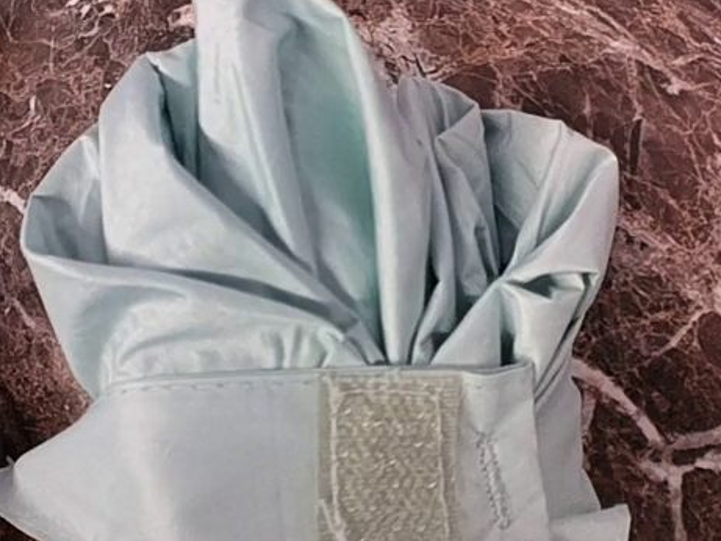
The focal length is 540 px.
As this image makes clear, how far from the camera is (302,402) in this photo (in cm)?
7.8

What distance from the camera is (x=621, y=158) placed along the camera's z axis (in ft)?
0.435

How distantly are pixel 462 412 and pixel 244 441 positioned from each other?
3.3 cm

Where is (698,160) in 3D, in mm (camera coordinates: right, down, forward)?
(94, -30, 127)

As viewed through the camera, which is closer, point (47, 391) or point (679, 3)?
point (679, 3)

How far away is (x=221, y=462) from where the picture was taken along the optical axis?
7.5 cm

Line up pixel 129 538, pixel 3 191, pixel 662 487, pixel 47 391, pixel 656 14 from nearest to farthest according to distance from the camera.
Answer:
pixel 129 538 < pixel 662 487 < pixel 656 14 < pixel 47 391 < pixel 3 191

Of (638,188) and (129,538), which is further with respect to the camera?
(638,188)

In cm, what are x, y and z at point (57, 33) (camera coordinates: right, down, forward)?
(-13.7, -10.9, 20.0)

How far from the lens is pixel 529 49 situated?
0.473ft

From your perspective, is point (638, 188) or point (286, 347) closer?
point (286, 347)

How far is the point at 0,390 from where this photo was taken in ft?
0.565

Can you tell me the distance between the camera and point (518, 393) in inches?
3.22

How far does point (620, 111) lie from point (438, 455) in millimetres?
111

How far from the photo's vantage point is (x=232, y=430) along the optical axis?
0.253ft

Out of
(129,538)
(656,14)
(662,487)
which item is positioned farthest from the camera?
(656,14)

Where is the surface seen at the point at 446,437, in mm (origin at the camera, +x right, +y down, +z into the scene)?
(13, 25, 78)

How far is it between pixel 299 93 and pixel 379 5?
7.4cm

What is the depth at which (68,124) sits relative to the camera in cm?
18.6

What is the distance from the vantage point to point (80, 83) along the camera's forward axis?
18.8 cm

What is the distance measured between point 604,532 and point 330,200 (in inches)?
3.23

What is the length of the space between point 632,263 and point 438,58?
0.264 feet
